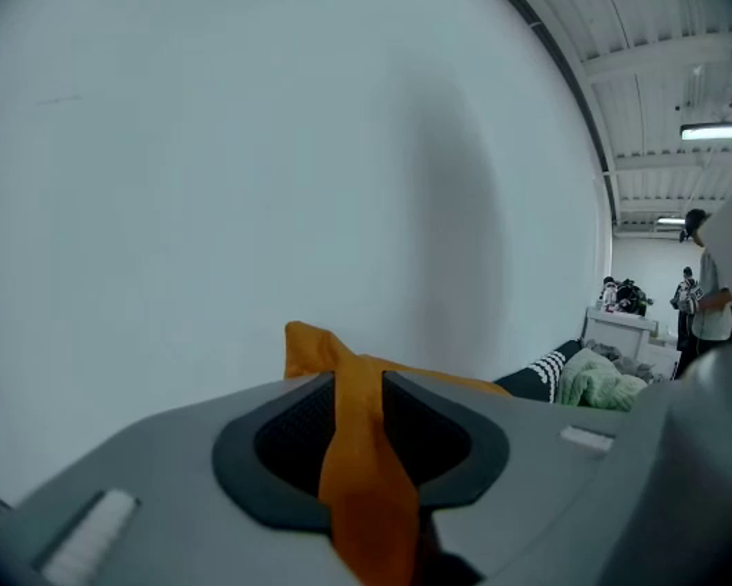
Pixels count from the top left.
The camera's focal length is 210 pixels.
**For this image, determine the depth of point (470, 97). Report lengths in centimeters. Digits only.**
27.5

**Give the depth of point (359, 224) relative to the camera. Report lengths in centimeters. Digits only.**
22.0

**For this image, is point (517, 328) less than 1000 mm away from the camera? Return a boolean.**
true

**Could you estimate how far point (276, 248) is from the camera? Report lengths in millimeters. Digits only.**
186

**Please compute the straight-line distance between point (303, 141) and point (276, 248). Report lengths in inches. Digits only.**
4.5

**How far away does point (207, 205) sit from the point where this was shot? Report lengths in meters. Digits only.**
0.153

